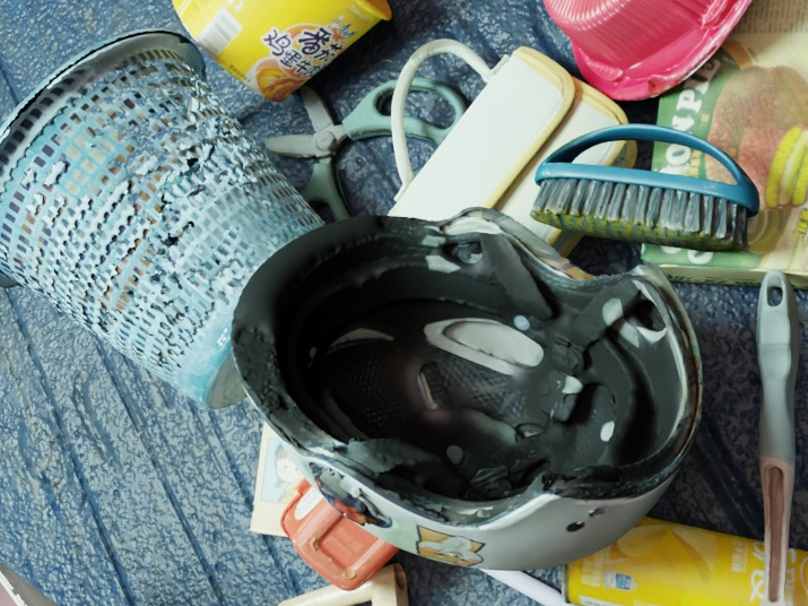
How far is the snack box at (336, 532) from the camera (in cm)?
72.3
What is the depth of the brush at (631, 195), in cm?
64.6
